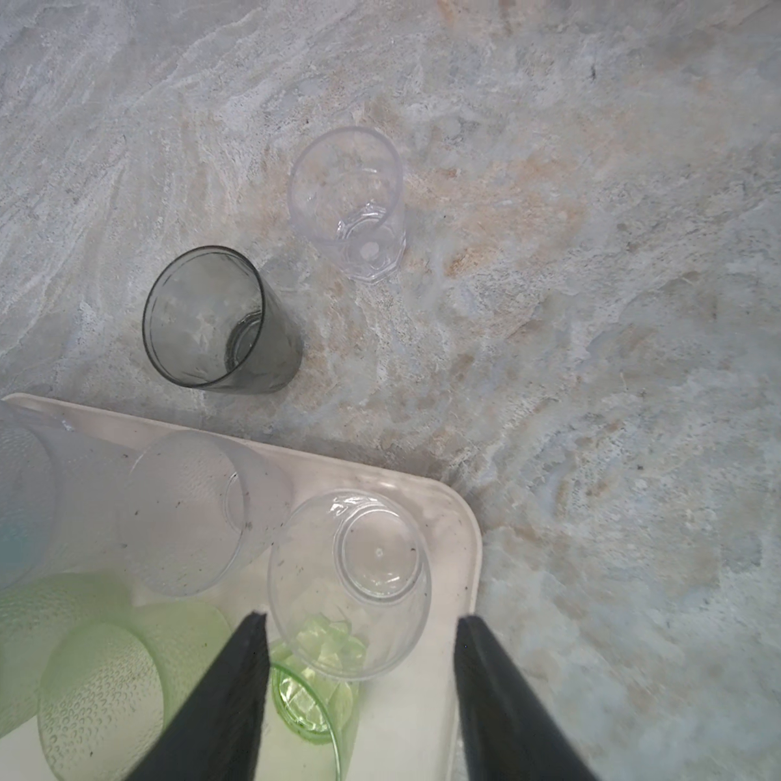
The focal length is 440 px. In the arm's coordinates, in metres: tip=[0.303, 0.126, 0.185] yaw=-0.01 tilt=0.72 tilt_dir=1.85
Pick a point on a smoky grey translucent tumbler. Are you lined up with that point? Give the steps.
Smoky grey translucent tumbler: pixel (219, 334)
Where the gripper would land if lowered vertically: (428, 547)
Gap right in the image ~ -0.139 m
Gap up in the image ~ 0.130 m
Image right, in the arm's axes = (cos(yaw), sin(yaw)) = (cos(-0.01), sin(-0.01)) = (1.000, -0.010)
Image up, in the arm's axes = (-sin(yaw), cos(yaw)) = (0.010, 1.000)
Move = gap right * image right + gap up * image up = -0.139 * (1.000, -0.010) + 0.130 * (0.010, 1.000) = (-0.138, 0.131) m
New position = tip + move = (0.303, 0.126) + (-0.138, 0.131) = (0.165, 0.257) m
Distance to move = sqrt((-0.138)**2 + 0.131**2) = 0.190 m
Lined up (within 0.02 m)? 0.190 >= 0.02, so no
